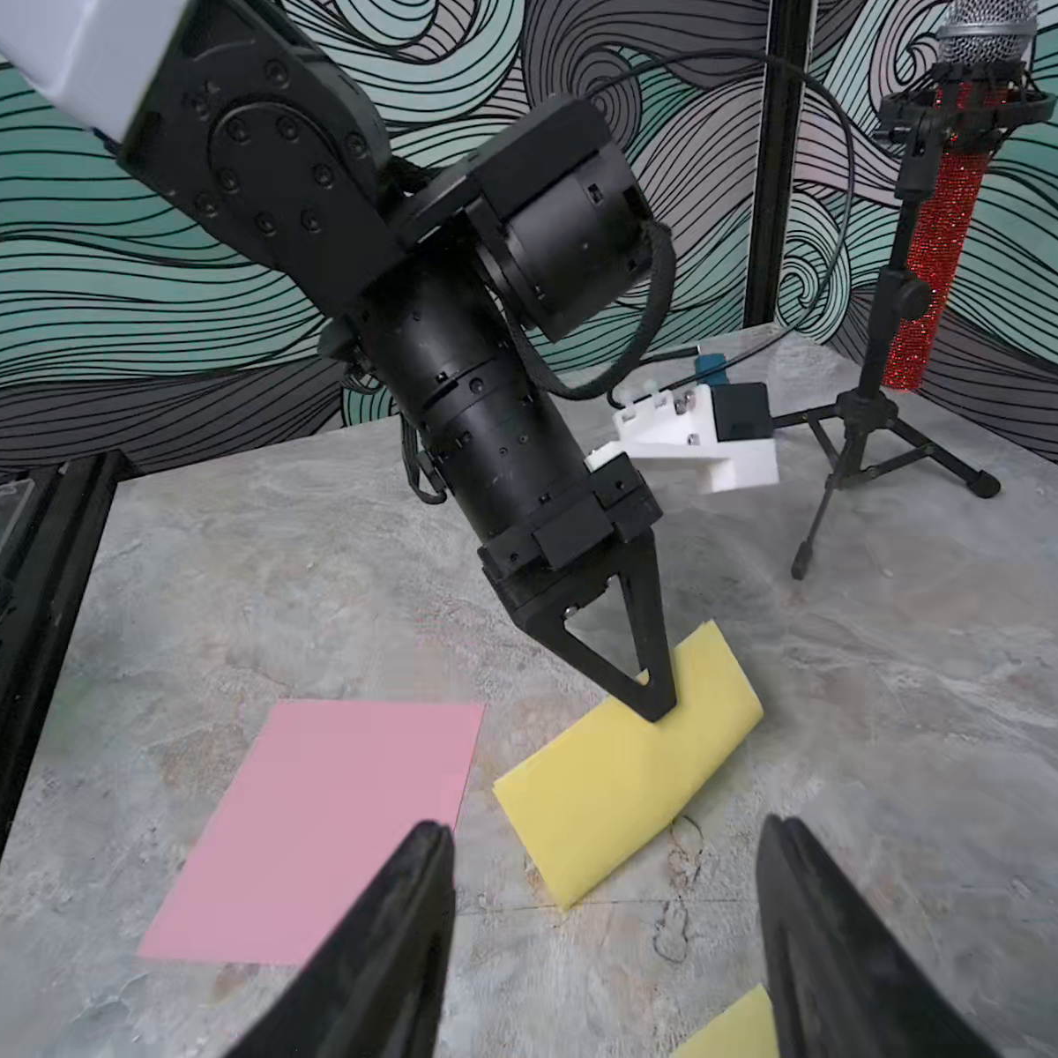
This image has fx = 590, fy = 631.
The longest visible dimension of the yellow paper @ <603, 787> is 0.119 m.
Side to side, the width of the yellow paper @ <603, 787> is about 0.057 m.
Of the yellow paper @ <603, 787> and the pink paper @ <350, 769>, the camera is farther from the pink paper.
